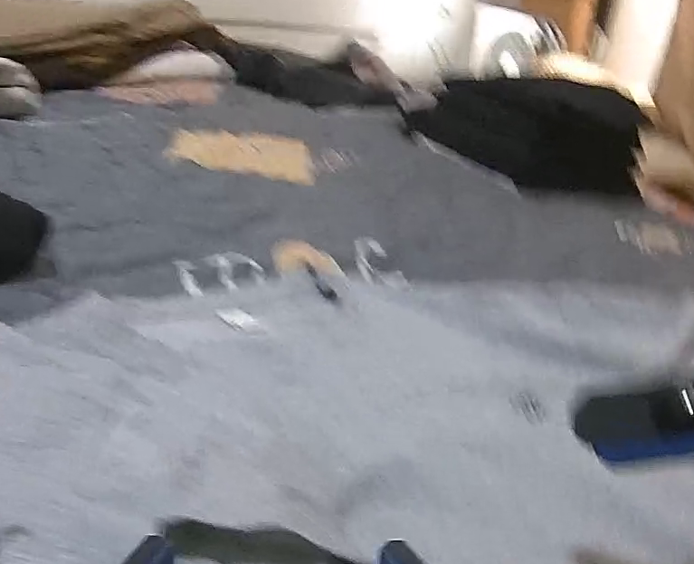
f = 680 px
distance camera to the surface at <46, 552> - 9 inches.
camera range to the surface at <451, 199> - 32 inches.
lens-to-surface at <624, 202> distance - 39 inches.
camera-to-surface at <322, 254> distance - 22 inches.
farthest of the surface at <108, 335> and the surface at <403, 493> - The surface at <108, 335>.
the surface at <267, 103> camera distance - 50 inches.
